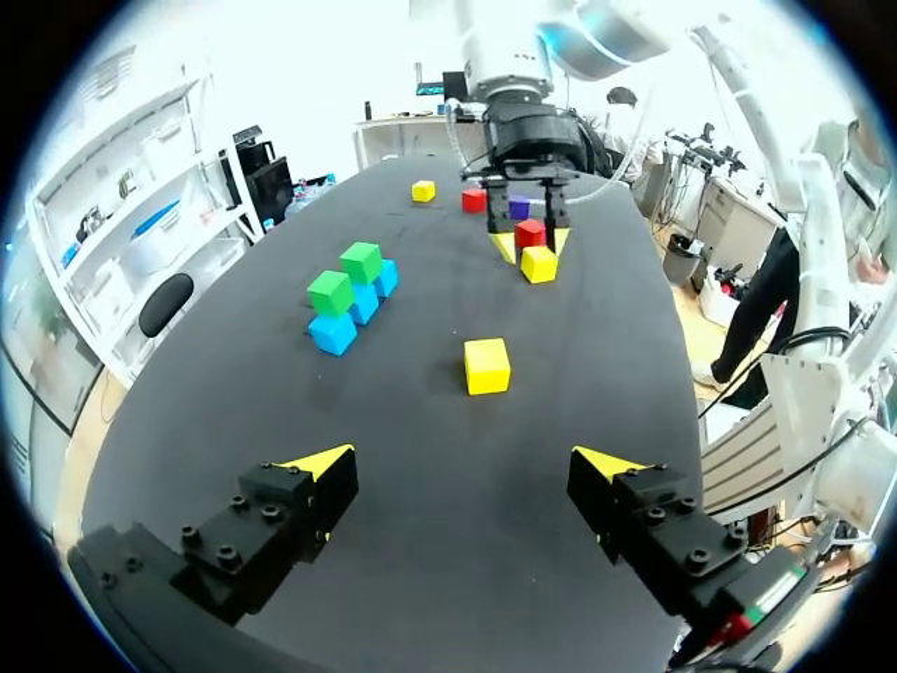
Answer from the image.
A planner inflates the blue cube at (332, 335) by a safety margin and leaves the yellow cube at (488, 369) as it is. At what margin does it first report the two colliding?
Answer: 11cm
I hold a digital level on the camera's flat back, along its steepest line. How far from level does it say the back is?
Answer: 42 deg
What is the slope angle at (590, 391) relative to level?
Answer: 0 deg
